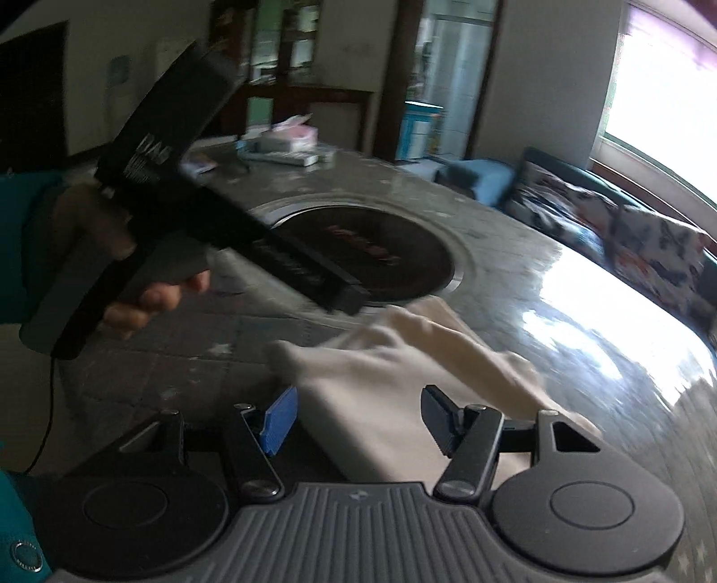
Guess how far the surface at (393, 220) is from the lens. Answer in centimeters. Return JSON.
Answer: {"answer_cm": 48.3}
Any idea how far the surface at (559, 424) is from the surface at (456, 212), in centimeters? Return JSON.
Answer: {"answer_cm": 53.2}
Along the viewing direction, how far away is the surface at (517, 195), in centimeters? Return JSON.
Answer: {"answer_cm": 162.8}
